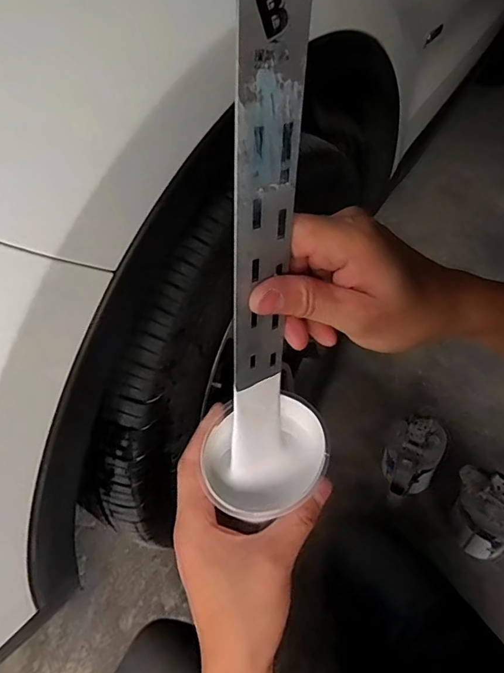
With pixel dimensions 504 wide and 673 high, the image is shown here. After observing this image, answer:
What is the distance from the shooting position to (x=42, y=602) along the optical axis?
50.0cm

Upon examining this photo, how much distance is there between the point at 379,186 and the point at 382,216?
609 millimetres

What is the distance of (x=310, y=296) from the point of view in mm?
221

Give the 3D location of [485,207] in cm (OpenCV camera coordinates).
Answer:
(87.3, -48.3, 153.9)

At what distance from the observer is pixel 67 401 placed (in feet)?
1.194

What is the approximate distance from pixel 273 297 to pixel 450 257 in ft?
4.766

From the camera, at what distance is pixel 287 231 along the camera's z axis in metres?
0.211

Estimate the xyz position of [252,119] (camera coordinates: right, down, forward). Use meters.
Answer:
(0.000, -0.085, 0.165)

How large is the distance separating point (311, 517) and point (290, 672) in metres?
0.667

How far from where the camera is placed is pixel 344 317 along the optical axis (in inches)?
8.79

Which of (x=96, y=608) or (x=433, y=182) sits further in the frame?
(x=433, y=182)

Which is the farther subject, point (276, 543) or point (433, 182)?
point (433, 182)

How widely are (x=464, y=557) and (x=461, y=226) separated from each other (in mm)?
1002

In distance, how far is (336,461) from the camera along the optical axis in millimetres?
1032

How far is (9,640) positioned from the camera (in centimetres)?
49.0

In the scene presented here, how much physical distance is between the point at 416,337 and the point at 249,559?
6.34 inches

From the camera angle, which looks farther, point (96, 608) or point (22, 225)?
point (96, 608)

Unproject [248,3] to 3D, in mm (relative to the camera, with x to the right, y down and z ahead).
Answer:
(-1, -113, 137)

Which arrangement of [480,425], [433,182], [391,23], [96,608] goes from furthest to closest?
[433,182], [480,425], [96,608], [391,23]

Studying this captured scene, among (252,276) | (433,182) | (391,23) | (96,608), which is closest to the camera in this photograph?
(252,276)

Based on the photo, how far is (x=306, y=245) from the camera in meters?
0.213

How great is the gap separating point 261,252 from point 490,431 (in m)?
0.971

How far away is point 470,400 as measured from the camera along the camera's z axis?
101.6cm
